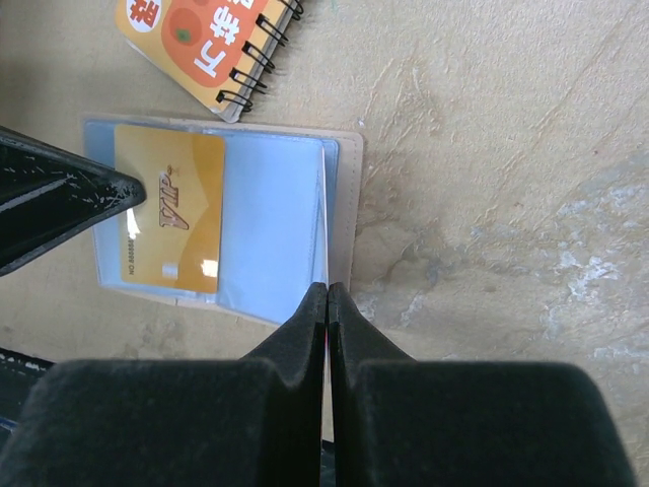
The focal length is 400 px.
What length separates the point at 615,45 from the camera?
0.144 m

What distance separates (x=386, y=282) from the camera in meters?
0.194

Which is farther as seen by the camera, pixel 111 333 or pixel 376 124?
pixel 111 333

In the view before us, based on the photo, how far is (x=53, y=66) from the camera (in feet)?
0.730

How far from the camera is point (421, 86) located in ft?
0.548

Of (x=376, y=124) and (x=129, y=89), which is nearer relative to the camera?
(x=376, y=124)

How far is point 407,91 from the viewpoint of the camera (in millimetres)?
169

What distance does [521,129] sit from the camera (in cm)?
16.0

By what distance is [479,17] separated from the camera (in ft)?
0.506

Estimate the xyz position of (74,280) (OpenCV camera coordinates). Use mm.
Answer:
(-171, 21, 262)

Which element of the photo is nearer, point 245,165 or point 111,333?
point 245,165

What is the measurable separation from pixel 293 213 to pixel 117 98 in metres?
0.120

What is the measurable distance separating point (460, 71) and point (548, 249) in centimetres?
8.3

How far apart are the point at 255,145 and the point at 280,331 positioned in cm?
12.1

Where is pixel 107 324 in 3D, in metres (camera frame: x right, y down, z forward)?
(-0.149, 0.050, 0.263)

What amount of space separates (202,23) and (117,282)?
15.9 centimetres

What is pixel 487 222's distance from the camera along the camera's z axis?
6.81 inches

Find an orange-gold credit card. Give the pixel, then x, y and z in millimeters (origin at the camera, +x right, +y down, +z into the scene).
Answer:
(170, 208), at (-84, -21, 208)
